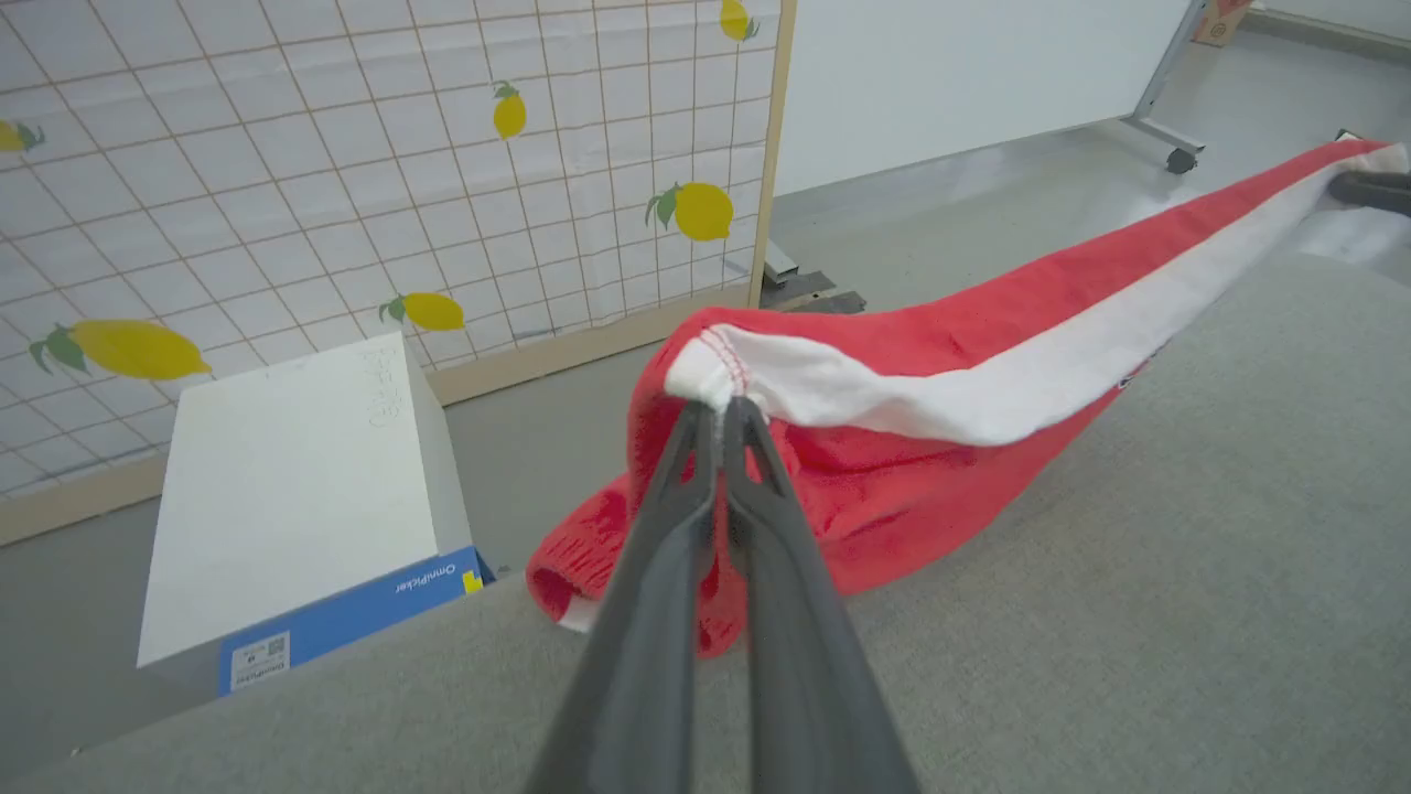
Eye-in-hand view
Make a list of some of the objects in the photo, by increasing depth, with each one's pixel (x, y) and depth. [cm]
1. lemon print partition: [193, 193], 42.1 cm
2. cardboard box: [311, 506], 45.4 cm
3. whiteboard: [872, 87], 89.3 cm

